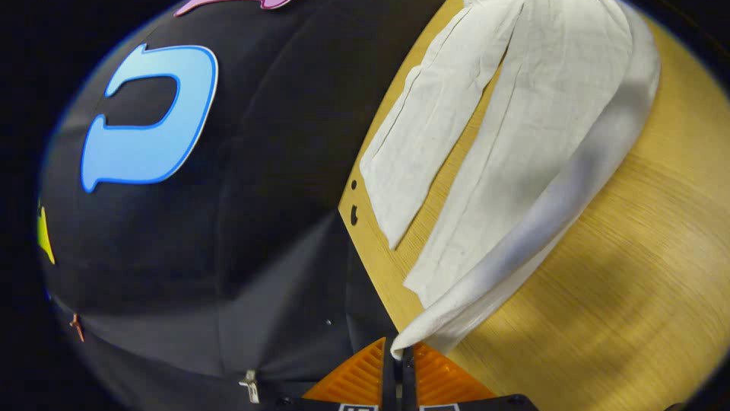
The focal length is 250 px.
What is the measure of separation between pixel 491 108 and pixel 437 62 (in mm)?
212

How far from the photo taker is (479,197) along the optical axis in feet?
0.746

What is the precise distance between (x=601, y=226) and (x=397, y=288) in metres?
0.276

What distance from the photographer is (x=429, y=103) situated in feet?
1.171

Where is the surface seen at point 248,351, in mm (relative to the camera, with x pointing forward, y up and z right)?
(455, -391, -312)

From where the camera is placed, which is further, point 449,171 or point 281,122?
point 281,122

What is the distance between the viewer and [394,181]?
1.297 feet

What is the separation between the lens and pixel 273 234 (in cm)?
53.8

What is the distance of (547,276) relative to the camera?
0.462 feet

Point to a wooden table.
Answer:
(644, 273)

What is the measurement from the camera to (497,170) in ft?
0.699

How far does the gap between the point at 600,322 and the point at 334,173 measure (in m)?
0.559

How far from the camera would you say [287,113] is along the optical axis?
1.376ft

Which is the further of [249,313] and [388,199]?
[249,313]

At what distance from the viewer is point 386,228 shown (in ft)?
1.273

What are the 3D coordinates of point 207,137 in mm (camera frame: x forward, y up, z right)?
(352, 143, -283)

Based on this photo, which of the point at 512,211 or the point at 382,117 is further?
the point at 382,117

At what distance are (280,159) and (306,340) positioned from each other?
1.583ft
